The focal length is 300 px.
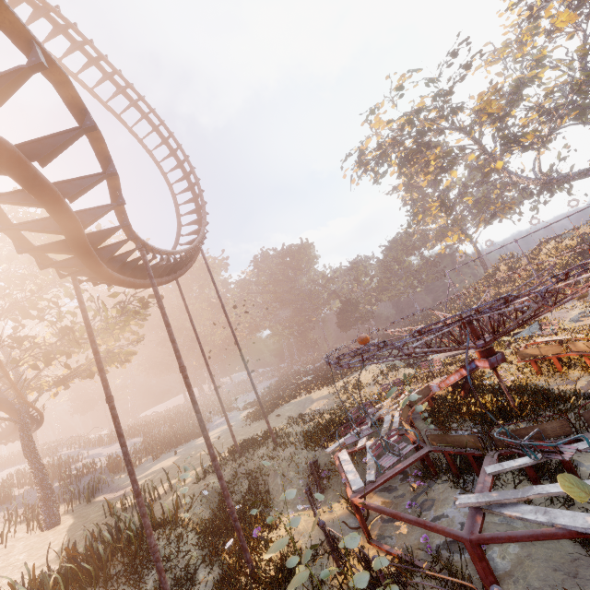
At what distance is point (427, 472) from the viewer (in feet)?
27.8

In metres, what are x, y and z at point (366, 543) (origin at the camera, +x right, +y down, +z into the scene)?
(1.83, 6.38, 7.57)

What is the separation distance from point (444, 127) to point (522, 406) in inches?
1277

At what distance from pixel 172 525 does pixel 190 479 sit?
5.81 m

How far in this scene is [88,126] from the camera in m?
4.65

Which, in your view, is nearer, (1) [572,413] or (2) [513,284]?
(1) [572,413]

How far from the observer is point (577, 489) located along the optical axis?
7.52 ft

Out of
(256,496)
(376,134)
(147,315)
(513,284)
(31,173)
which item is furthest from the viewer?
(513,284)

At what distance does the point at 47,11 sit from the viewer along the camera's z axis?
44.2 ft

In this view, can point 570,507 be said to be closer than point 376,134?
Yes

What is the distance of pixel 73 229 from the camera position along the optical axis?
5.59 metres

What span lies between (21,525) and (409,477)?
71.9ft

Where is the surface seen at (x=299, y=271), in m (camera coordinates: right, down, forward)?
(0.93, -5.27, 66.19)

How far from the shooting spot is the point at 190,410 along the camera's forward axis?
158 ft

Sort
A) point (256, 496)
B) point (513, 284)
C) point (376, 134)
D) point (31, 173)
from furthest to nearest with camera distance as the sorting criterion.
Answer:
point (513, 284) → point (376, 134) → point (256, 496) → point (31, 173)

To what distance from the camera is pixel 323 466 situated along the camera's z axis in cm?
1155

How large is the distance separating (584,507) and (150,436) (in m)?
40.8

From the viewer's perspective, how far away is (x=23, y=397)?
15.4 metres

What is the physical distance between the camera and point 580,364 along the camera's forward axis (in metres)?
11.0

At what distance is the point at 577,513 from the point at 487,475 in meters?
1.83

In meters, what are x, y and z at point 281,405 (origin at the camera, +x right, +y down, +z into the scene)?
(-1.17, 9.67, 25.91)

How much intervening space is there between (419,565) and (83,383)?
6341 centimetres
